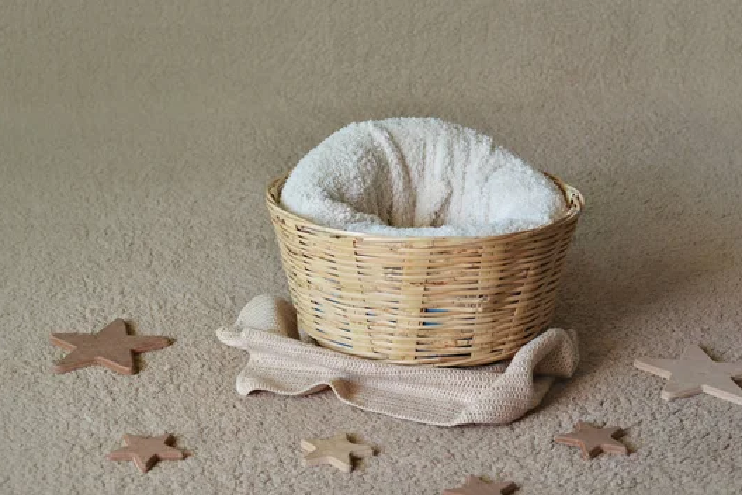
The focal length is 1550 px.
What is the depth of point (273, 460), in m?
1.73
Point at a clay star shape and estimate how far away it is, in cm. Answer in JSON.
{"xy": [700, 376], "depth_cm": 187.6}
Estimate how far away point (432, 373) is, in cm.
182.8
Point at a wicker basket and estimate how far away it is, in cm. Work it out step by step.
Pixel: (422, 288)
Opposite edges: (290, 283), (557, 291)
Size in pixels = √((557 − 290)² + (291 − 283)²) = 267 px
True size ≈ 31.4 cm
Distance = focal length × true size ÷ size in pixels = 1550 × 31.4 ÷ 267 = 182.3 cm
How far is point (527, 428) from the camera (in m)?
1.78
